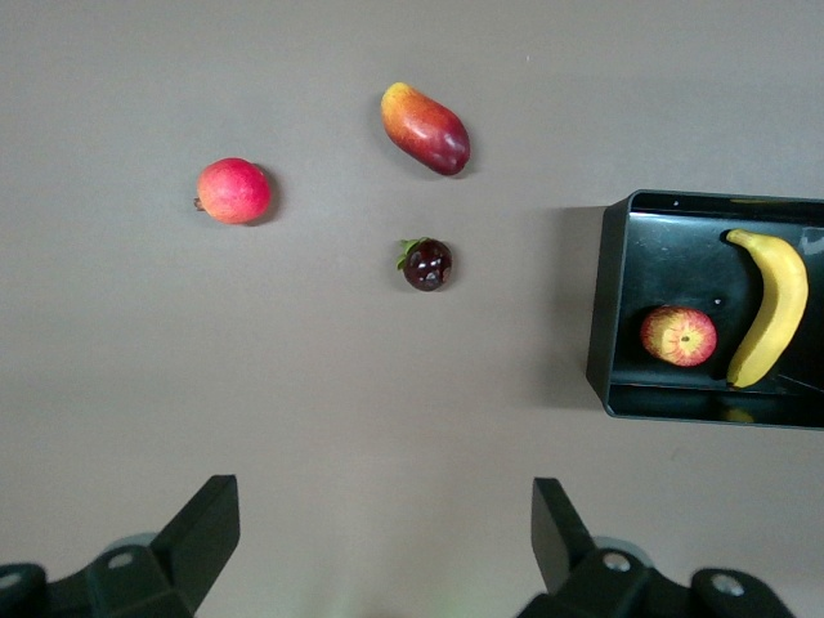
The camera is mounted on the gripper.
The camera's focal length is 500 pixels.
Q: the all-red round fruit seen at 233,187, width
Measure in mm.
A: Something like 78 mm.
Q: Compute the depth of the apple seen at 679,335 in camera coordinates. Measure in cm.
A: That's 55.7 cm.
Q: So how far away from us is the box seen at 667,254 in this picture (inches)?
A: About 23.9 in from the camera.
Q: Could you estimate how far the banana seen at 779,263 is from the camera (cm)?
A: Estimated at 56.4 cm.
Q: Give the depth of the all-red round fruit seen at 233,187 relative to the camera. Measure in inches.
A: About 21.7 in from the camera.
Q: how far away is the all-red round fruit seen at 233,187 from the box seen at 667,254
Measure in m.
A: That's roughly 0.517 m.
